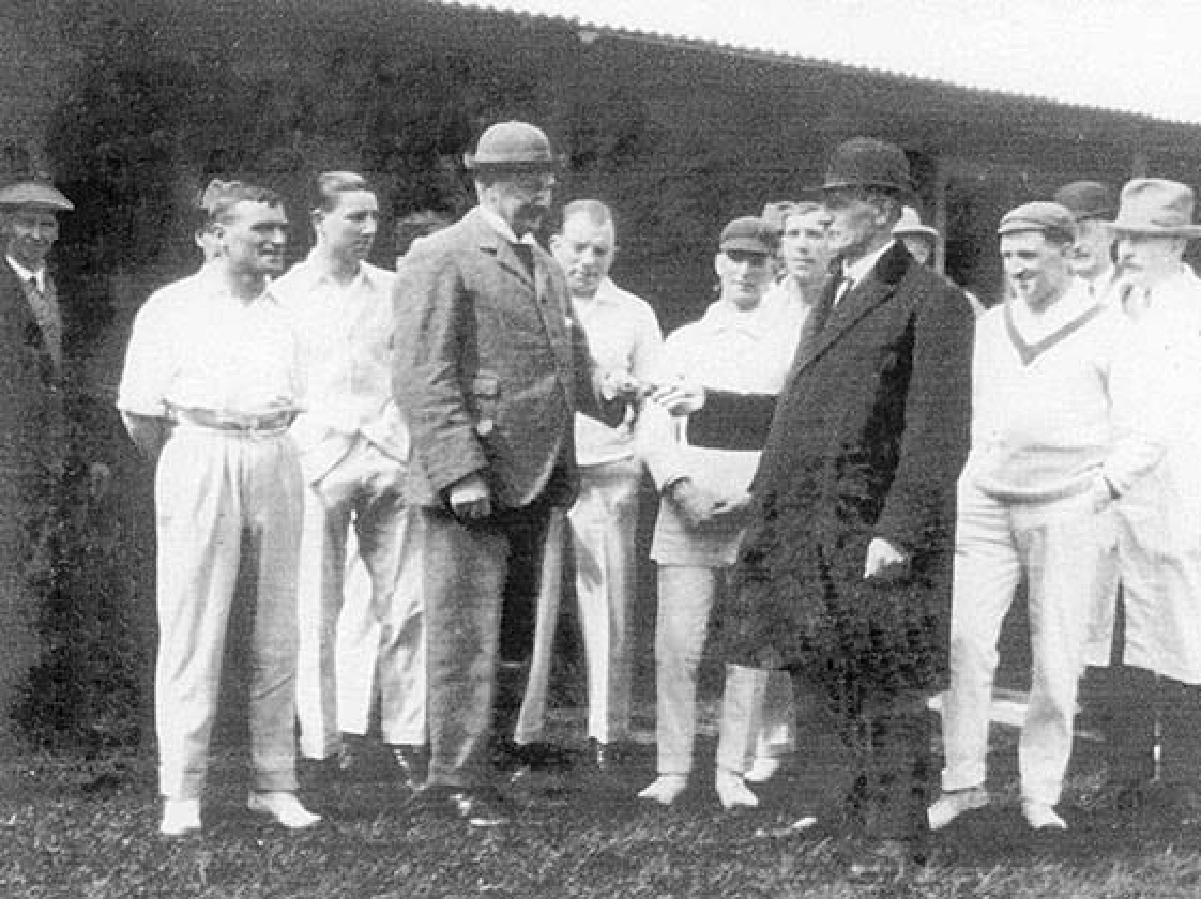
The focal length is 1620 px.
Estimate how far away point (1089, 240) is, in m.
5.266
